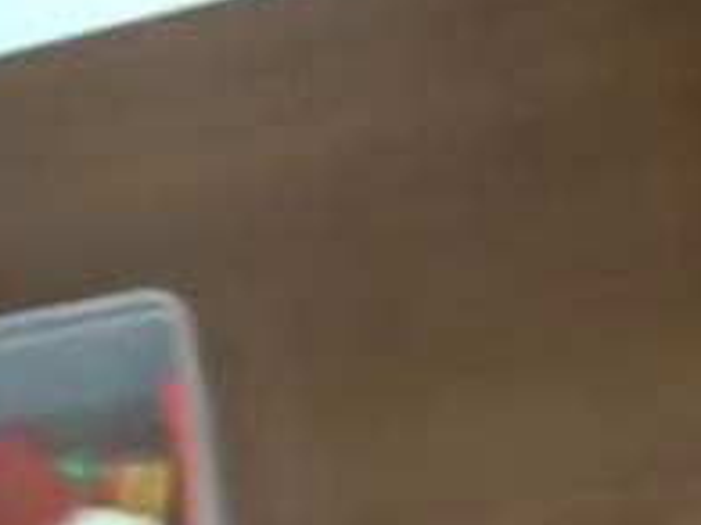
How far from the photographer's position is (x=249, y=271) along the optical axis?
69.9 centimetres

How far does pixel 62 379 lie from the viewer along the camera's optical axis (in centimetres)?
64.1

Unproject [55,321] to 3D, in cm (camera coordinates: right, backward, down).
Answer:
(-14.5, -59.3, 2.8)

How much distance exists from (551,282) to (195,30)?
1.016ft

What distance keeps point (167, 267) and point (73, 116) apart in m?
0.14

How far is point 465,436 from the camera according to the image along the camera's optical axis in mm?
630

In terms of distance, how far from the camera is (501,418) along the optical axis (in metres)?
0.63

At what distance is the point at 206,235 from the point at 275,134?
0.265 ft

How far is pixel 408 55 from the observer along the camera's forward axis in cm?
76.0

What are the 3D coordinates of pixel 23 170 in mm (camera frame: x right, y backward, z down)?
(-209, -762, -60)

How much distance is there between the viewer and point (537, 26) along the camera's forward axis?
0.76 meters

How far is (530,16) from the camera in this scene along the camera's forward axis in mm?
759

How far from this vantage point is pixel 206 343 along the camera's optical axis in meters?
0.68

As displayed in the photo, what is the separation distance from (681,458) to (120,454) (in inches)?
11.82

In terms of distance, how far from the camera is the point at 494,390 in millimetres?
639

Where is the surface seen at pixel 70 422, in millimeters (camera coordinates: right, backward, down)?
(-155, -671, 88)
